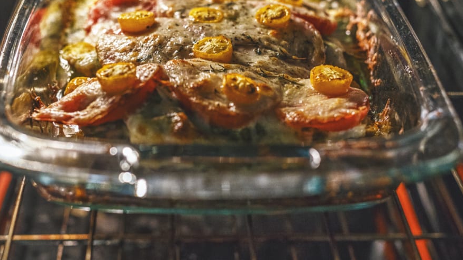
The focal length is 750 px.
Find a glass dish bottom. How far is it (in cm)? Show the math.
Location: (207, 204)
Edge pixels: (39, 194), (382, 202)
Apparent span = √((382 − 39)² + (202 − 194)²) = 343 px
Physical span ≈ 16.6 cm
Depth = focal length × physical span ÷ apparent span = 750 × 16.6 ÷ 343 = 36.3 cm
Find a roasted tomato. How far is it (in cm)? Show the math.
Location: (101, 101)
Edge pixels: (34, 118), (163, 74)
Apparent span = √((163 − 34)² + (118 − 74)²) = 136 px
Physical span ≈ 6.7 cm
Depth = focal length × physical span ÷ apparent span = 750 × 6.7 ÷ 136 = 36.9 cm
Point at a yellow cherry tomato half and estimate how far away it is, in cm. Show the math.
Location: (330, 80)
Edge pixels: (309, 75), (351, 83)
Apparent span = √((351 − 309)² + (83 − 75)²) = 43 px
Physical span ≈ 2.2 cm
Depth = focal length × physical span ÷ apparent span = 750 × 2.2 ÷ 43 = 38.4 cm
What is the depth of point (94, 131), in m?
0.376
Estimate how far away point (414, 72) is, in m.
0.384
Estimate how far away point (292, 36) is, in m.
0.433
